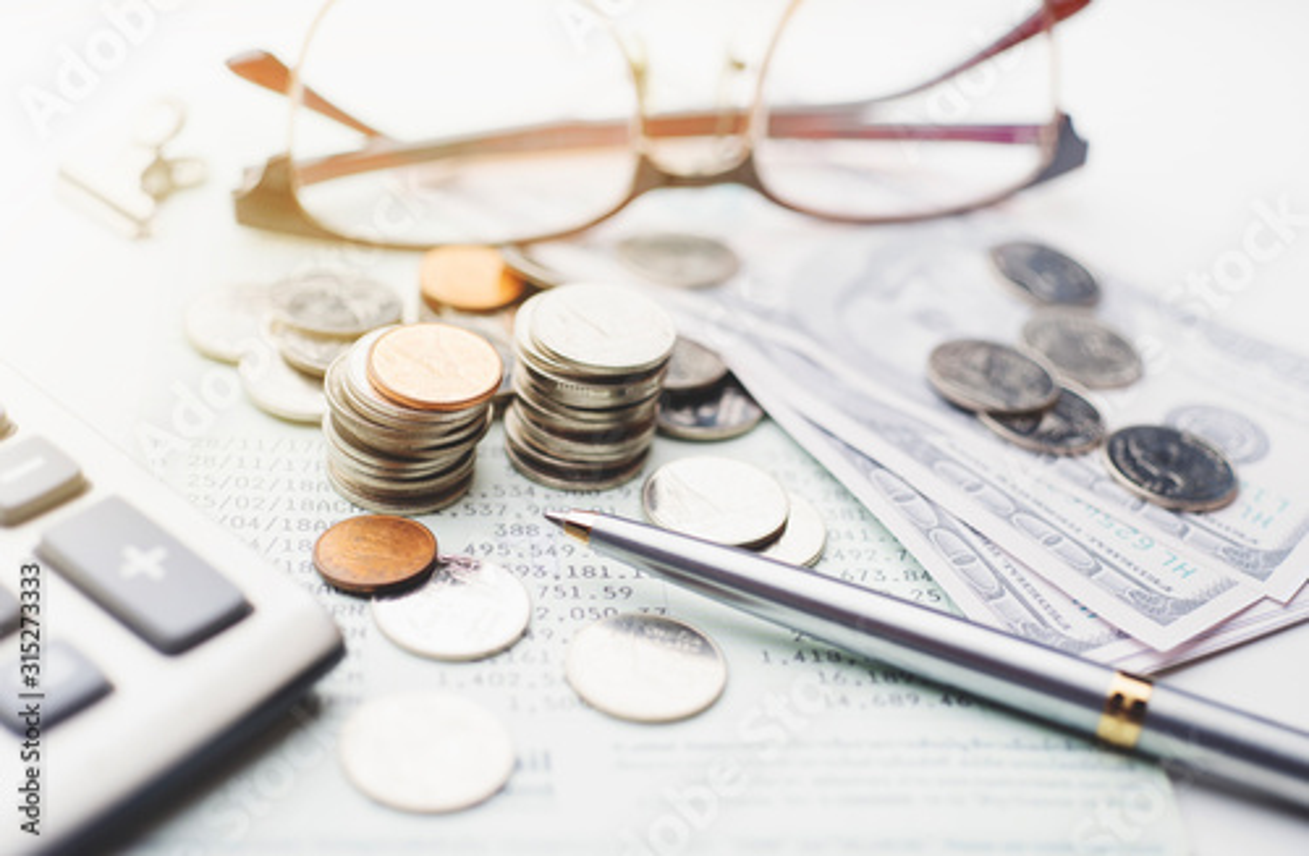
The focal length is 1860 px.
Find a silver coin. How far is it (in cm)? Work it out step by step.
Location: (425, 752)
Endpoints: (341, 744), (514, 760)
Apparent size = √((514 − 341)² + (760 − 744)²) = 174 px
Physical size ≈ 2.3 cm
Distance from the camera = focal length × physical size / apparent size = 1860 × 2.3 / 174 = 24.6 cm
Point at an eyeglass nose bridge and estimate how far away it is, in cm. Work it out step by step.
Location: (692, 179)
Endpoints: (634, 179), (757, 174)
Apparent size = √((757 − 634)² + (179 − 174)²) = 123 px
Physical size ≈ 2.3 cm
Distance from the camera = focal length × physical size / apparent size = 1860 × 2.3 / 123 = 34.8 cm
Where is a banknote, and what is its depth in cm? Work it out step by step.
Location: (1014, 506)
Endpoints: (721, 344), (1218, 621)
Apparent size = √((1218 − 721)² + (621 − 344)²) = 569 px
Physical size ≈ 9.0 cm
Distance from the camera = focal length × physical size / apparent size = 1860 × 9.0 / 569 = 29.4 cm
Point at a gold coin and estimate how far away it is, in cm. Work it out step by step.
Location: (435, 367)
Endpoints: (370, 362), (501, 373)
Apparent size = √((501 − 370)² + (373 − 362)²) = 131 px
Physical size ≈ 1.9 cm
Distance from the camera = focal length × physical size / apparent size = 1860 × 1.9 / 131 = 27.0 cm
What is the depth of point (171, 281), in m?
0.314
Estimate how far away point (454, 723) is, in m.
0.249
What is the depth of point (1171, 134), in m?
0.405
